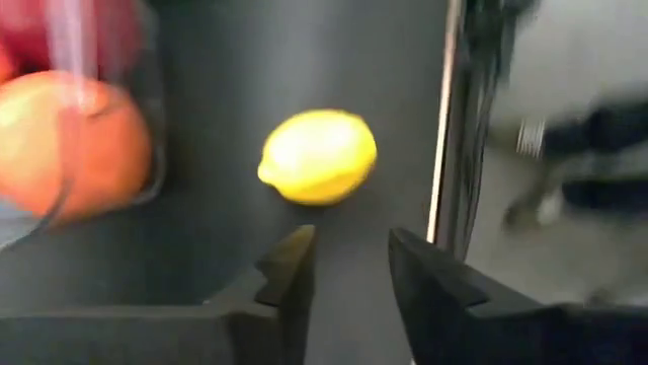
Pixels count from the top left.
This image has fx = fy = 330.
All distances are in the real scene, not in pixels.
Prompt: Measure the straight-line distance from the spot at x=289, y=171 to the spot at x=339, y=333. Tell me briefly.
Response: It's about 12.2 centimetres.

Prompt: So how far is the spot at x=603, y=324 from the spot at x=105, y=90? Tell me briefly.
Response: roughly 21.0 centimetres

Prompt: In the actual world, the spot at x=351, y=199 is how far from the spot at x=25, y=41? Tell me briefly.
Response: About 19.9 centimetres apart.

